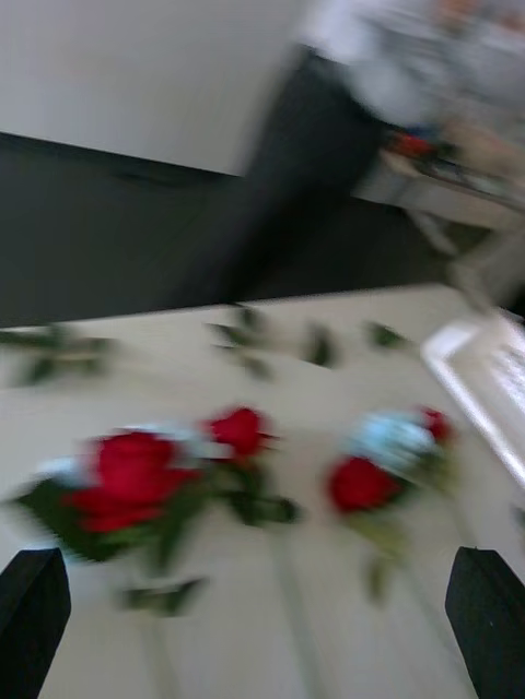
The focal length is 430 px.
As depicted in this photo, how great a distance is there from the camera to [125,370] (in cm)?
52.0

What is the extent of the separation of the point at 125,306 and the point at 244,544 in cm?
126.8

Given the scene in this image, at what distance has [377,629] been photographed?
1.580 ft

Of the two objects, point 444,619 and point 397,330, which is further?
point 397,330

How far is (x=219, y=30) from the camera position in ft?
6.036

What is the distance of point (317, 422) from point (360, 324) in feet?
0.974

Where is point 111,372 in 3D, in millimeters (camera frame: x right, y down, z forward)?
(-177, 28, 509)

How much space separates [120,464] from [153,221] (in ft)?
5.957

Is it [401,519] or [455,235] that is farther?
[455,235]

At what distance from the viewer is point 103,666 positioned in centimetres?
34.2

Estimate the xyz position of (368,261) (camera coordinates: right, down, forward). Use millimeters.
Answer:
(712, -584, 2828)

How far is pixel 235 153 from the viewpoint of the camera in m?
2.353

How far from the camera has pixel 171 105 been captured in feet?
6.591

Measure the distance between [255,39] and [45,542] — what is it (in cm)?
223.2

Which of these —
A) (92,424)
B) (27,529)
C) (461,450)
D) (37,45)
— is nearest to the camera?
(27,529)

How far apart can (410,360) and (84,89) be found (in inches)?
71.04

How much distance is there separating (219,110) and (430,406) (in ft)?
6.329

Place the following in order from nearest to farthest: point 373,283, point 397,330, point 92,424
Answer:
point 92,424, point 397,330, point 373,283

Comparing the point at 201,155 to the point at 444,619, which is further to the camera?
the point at 201,155

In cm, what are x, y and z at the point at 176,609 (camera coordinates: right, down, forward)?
(-7.4, 23.3, 37.9)

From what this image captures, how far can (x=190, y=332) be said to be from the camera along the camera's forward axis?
0.612 metres

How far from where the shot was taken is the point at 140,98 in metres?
1.930

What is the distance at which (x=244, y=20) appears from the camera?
1.852 meters
